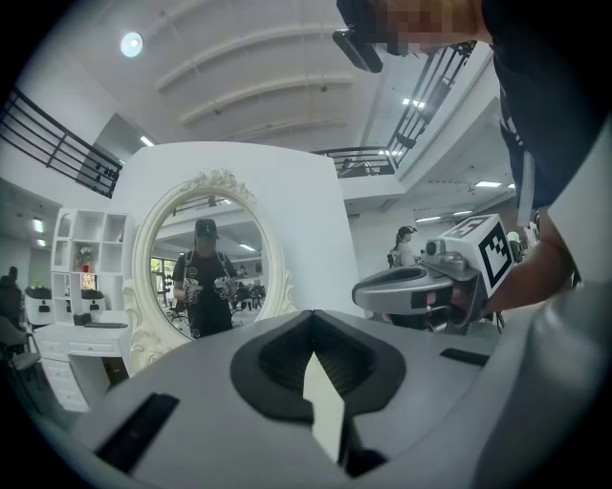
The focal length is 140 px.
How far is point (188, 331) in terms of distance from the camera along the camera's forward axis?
1.127 feet

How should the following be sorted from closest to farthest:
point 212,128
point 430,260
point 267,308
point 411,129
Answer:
1. point 430,260
2. point 267,308
3. point 411,129
4. point 212,128

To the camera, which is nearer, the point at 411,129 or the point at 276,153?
the point at 276,153

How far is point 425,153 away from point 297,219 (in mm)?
2313

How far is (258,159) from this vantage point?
1.101 metres

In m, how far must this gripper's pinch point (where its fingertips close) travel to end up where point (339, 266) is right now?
0.799

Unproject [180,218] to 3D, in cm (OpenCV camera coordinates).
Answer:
(-47.2, -8.5, 43.0)

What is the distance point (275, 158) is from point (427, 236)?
5.116 meters

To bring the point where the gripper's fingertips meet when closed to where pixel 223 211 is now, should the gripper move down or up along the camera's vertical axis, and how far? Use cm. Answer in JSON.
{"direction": "up", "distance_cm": 18.0}

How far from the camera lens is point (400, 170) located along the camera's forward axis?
7.601 feet

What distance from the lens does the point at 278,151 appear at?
1.114 m

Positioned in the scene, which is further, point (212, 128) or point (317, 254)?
point (212, 128)

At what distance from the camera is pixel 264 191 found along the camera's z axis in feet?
3.343

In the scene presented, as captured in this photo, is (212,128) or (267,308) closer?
(267,308)

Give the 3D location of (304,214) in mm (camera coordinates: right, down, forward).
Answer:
(-20, -182, 964)

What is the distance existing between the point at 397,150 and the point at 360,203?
169.1 cm

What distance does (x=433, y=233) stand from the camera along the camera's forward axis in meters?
3.974

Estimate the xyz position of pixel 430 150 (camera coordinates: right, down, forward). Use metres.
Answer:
(1.791, -1.325, 1.504)

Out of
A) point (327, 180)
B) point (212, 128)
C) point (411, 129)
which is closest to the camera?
point (327, 180)

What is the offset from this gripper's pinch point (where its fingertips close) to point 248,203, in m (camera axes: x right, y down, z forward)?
(-0.267, -0.216, 0.482)

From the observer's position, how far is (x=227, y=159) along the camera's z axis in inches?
44.38

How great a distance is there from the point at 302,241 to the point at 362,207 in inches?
112.73

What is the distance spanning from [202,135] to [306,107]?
146.97 inches

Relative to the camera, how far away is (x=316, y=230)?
936 mm

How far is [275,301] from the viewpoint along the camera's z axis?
22.29 inches

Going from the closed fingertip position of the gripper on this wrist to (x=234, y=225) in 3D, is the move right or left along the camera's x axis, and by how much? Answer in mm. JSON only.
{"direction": "left", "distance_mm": 326}

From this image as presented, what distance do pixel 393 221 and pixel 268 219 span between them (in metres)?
4.117
